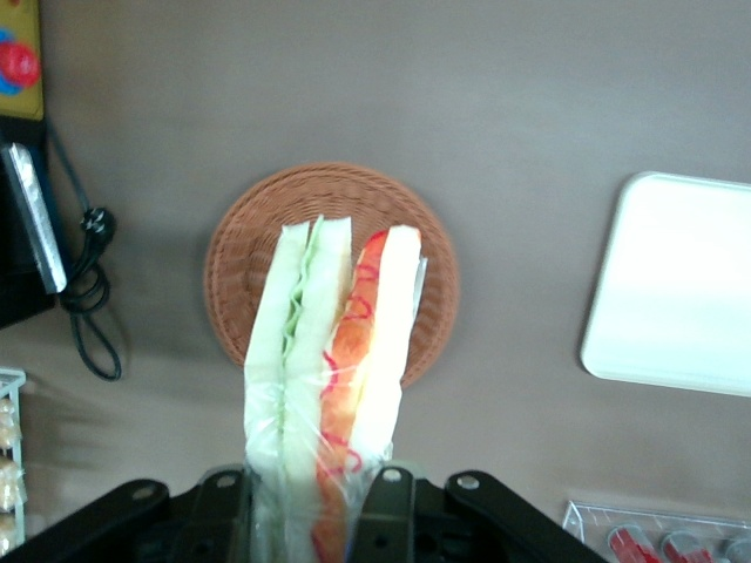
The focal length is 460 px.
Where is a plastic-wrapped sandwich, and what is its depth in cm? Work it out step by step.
Pixel: (330, 339)
Endpoints: (246, 377), (398, 405)
Span in pixels = √((398 - 246)² + (405 - 377)²) = 155 px
True span ≈ 4.4 cm
Distance = focal length × true span / span in pixels = 460 × 4.4 / 155 = 13.1 cm
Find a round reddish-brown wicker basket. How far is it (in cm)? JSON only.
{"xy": [335, 190], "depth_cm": 53.2}
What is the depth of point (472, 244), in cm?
56.7
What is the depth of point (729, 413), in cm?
62.1
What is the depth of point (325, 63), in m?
0.516
